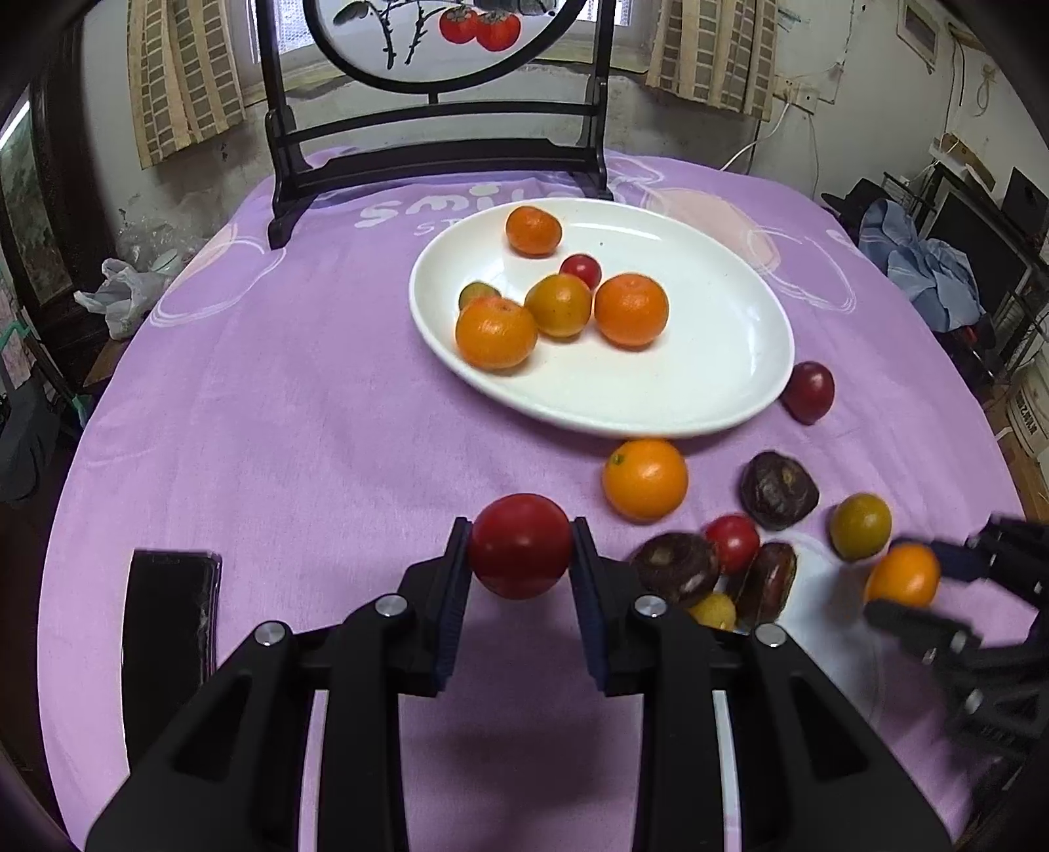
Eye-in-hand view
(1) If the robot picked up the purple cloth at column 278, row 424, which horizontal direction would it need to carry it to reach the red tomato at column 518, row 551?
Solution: right
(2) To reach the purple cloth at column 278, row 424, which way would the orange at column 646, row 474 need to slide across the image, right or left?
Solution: left
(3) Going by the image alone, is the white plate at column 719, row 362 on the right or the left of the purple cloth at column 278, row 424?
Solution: right
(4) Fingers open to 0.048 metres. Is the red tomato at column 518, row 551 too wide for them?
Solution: no
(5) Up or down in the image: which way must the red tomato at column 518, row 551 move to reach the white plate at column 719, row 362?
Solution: up
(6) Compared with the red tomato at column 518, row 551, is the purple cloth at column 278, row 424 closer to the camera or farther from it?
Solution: farther
